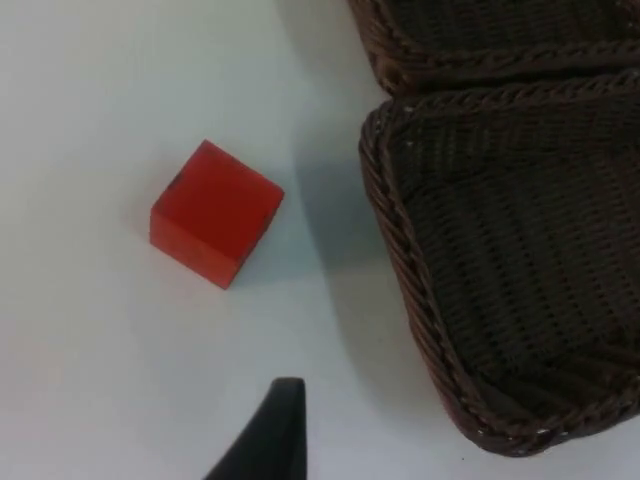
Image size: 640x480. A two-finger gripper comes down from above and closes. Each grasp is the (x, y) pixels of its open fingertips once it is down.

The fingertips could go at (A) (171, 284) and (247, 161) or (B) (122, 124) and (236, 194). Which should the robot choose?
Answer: A

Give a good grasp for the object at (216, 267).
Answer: [[157, 186], [272, 257]]

